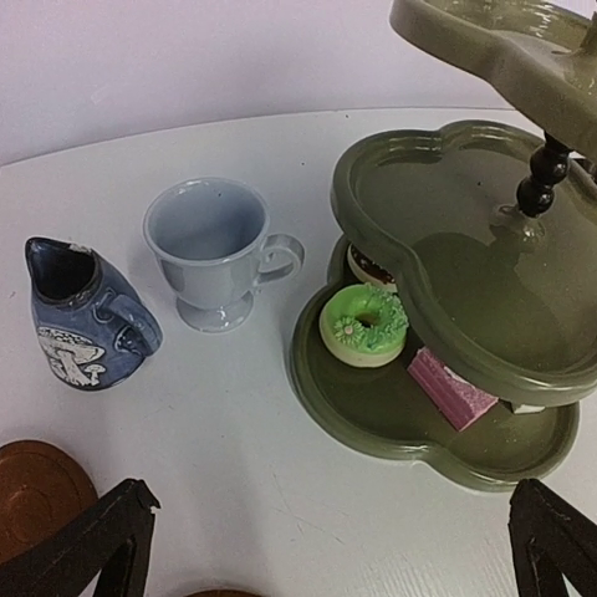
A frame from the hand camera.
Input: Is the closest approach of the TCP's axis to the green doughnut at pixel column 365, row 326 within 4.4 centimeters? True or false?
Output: False
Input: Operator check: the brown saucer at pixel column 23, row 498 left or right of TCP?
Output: Left
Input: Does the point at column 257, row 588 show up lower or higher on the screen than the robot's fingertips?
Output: Lower
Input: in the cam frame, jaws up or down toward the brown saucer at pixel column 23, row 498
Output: Down
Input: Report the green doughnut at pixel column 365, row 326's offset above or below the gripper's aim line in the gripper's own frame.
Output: Down 7.5 centimeters
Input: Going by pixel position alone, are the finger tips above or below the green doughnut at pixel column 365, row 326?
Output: Below
